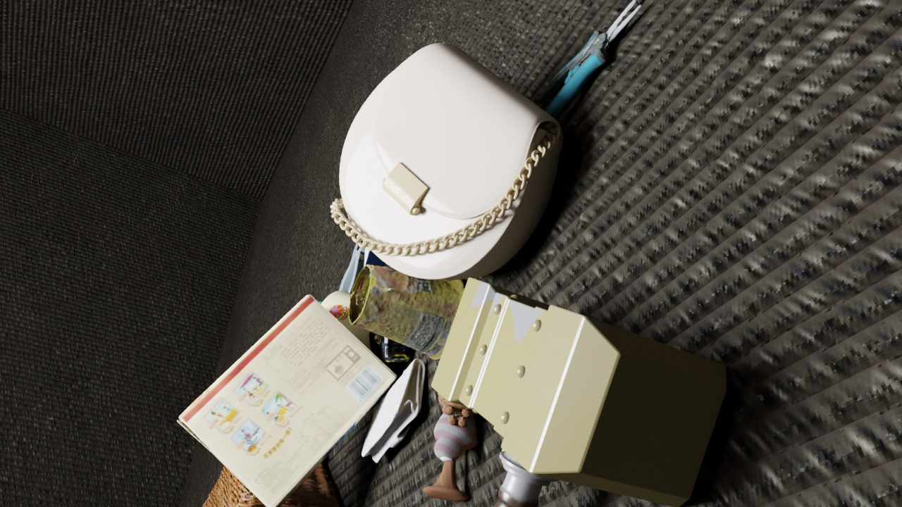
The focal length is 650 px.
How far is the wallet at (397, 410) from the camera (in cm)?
75.1
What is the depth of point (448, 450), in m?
0.568
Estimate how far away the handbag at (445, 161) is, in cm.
64.6
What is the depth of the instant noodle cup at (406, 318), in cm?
71.8
